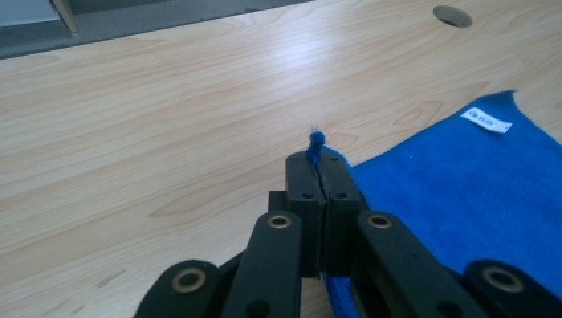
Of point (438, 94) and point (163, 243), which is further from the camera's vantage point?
point (438, 94)

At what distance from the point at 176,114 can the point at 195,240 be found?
0.100 metres

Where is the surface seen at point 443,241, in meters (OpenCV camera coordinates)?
(0.104, 0.053, 0.182)

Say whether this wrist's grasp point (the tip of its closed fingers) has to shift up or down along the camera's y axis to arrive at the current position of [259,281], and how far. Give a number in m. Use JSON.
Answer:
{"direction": "down", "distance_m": 0.017}

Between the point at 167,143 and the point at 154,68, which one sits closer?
the point at 167,143

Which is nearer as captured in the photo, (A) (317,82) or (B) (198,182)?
(B) (198,182)

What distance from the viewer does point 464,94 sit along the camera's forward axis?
0.885 ft

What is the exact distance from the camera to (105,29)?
3.802 ft

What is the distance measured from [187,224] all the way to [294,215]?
11.4cm

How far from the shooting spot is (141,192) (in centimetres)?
18.0

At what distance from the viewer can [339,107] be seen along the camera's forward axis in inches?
9.49

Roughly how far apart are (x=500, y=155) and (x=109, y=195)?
0.943ft

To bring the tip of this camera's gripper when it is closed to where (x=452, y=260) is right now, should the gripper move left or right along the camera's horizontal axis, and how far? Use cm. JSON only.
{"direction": "right", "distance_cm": 9.6}

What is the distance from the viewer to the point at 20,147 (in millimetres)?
188

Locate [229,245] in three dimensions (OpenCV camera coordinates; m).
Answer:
(-0.029, 0.051, 0.168)

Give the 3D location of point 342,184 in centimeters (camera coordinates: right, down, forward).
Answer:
(2.0, 0.8, 9.0)

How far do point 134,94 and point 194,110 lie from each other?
0.050 m

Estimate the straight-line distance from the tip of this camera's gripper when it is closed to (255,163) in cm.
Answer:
9.3

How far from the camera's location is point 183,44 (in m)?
0.266

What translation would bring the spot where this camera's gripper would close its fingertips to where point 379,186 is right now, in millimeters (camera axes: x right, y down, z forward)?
(59, 13, 88)

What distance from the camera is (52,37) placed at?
108.5 centimetres

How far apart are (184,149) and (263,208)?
0.232 feet

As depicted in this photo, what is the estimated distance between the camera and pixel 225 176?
0.633 ft

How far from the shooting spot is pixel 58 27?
1083 mm

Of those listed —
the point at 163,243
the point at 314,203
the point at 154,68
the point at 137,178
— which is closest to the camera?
the point at 314,203

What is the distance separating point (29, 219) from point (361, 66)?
277 millimetres

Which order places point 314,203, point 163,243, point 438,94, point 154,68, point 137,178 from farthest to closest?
1. point 438,94
2. point 154,68
3. point 137,178
4. point 163,243
5. point 314,203
